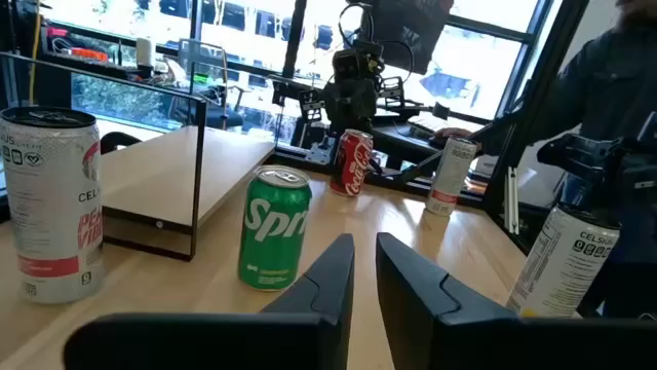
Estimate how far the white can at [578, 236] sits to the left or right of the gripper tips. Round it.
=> Right 21 centimeters
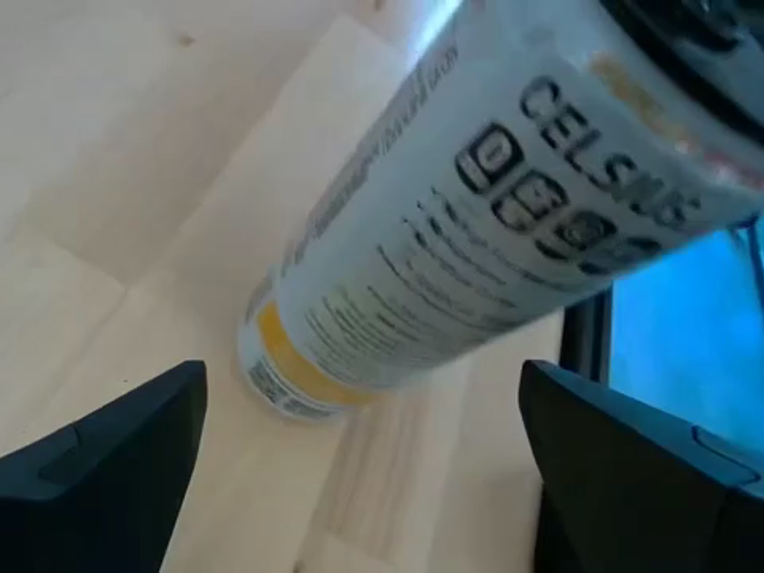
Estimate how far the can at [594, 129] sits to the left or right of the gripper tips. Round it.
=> Right 3 centimeters
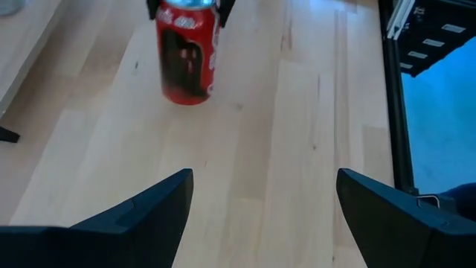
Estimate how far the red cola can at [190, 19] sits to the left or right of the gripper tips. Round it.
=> Left 6 centimeters
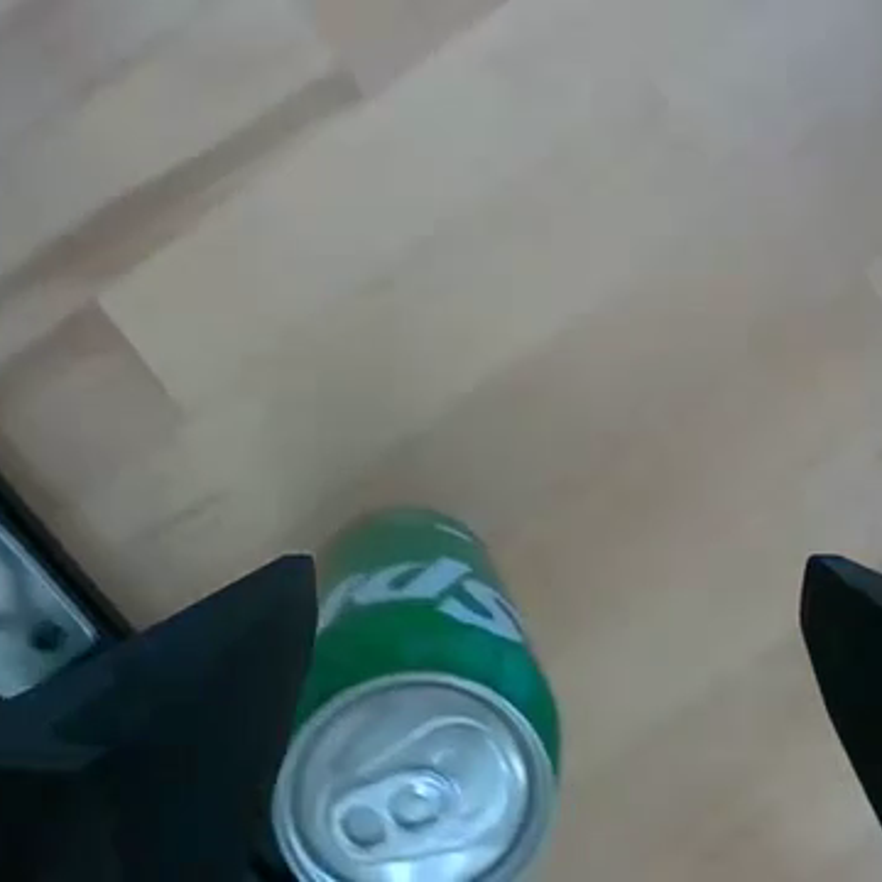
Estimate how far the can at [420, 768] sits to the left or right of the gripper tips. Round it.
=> Left 2 centimeters
